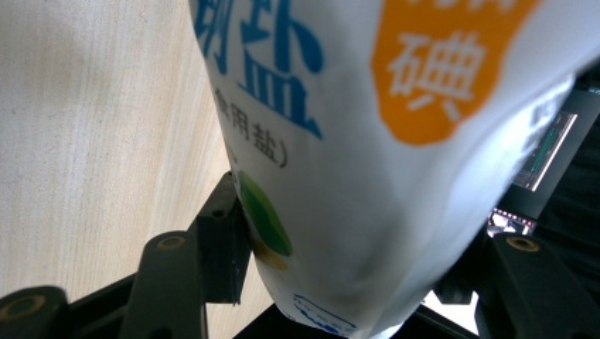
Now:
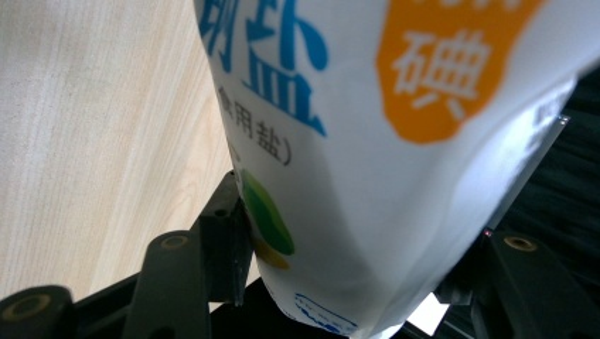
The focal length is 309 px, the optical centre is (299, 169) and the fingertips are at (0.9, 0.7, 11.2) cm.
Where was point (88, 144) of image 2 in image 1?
[120, 167]
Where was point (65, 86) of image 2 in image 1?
[96, 114]
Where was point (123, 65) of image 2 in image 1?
[147, 88]
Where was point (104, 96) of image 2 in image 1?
[131, 120]
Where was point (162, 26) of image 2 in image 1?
[179, 46]
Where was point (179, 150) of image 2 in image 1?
[205, 165]
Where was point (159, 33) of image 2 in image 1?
[177, 53]
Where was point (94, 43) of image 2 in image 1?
[118, 69]
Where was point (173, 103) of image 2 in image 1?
[196, 120]
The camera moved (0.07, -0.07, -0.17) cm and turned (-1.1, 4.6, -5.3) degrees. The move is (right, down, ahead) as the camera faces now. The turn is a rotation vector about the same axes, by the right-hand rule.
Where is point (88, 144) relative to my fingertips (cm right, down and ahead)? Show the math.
Same point in image 1: (120, 167)
Lens distortion: small
With the camera's turn undone = (120, 167) rotated by (1.1, -4.6, 5.3) degrees = (86, 142)
Parallax in x = 86 - 88 = -2 px, too small to triangulate
Depth ≈ 16.6 cm
Right of the camera ≈ -11.5 cm
Down from the camera ≈ -1.3 cm
Offset = (right, down, depth) - fingertips = (-11.5, -1.3, 16.6) - (0.9, 0.7, 11.2) = (-12.4, -2.0, 5.4) cm
Between the fingers? no
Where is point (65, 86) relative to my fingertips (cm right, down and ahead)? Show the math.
Same point in image 1: (96, 114)
Lens distortion: small
With the camera's turn undone = (96, 114) rotated by (1.1, -4.6, 5.3) degrees = (64, 84)
Parallax in y = 84 - 86 = -2 px, too small to triangulate
Depth ≈ 14.3 cm
Right of the camera = (x - centre x) × depth / focal length = (65 - 299) × 14.3 / 309 = -10.8 cm
Down from the camera = (y - centre y) × depth / focal length = (86 - 169) × 14.3 / 309 = -3.8 cm
Offset = (right, down, depth) - fingertips = (-10.8, -3.8, 14.3) - (0.9, 0.7, 11.2) = (-11.7, -4.5, 3.1) cm
Between the fingers? no
